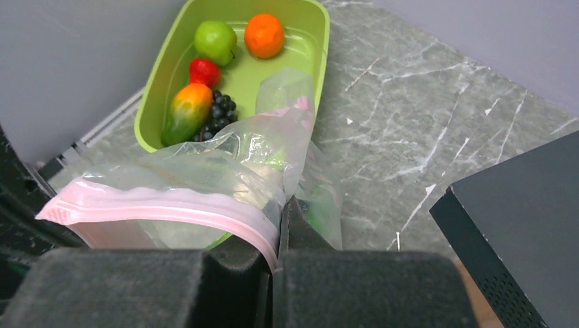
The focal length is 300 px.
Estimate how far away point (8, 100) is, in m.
0.449
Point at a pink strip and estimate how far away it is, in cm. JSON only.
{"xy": [143, 208], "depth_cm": 9.7}
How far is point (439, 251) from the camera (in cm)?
44.6
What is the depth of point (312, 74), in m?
0.558
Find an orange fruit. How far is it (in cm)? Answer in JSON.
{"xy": [264, 37], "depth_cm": 54.9}
